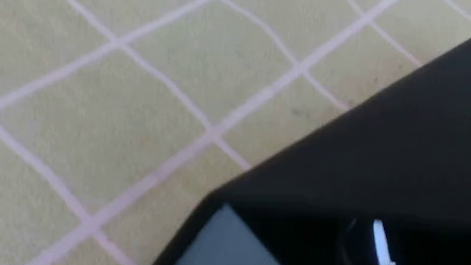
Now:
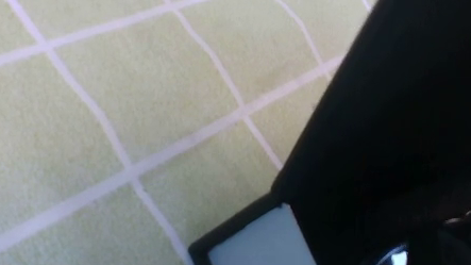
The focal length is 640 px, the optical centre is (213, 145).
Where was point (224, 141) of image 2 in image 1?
[194, 168]
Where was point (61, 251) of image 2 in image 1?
out of view
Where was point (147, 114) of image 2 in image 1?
[101, 159]
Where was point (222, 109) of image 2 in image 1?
[187, 135]
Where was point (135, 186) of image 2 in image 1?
[98, 238]
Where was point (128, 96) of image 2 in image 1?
[77, 145]
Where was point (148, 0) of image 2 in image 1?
[91, 42]
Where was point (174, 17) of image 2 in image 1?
[122, 53]
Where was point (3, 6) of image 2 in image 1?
out of view
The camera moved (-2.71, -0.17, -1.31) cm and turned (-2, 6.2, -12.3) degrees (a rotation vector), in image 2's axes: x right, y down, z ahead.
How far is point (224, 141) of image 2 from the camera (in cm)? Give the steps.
In image 1: (194, 168)
Lens distortion: small
With the camera's turn undone = (194, 168) rotated by (2, -6.2, 12.3) degrees = (123, 134)
Parallax in x = 123 - 224 = -101 px
Pixels from centre = 123 - 213 = -90 px
Depth = (focal length * move right - pixels from centre * move ahead) / parallax = (640 * (-2.71) - (-90) * (-1.31)) / (-101) = (-1734.4 - 117.9) / (-101) = -1852.3 / (-101) = 18.3 cm
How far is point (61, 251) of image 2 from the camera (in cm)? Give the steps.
In image 1: out of view, so can't triangulate
Depth ≈ 14.1 cm
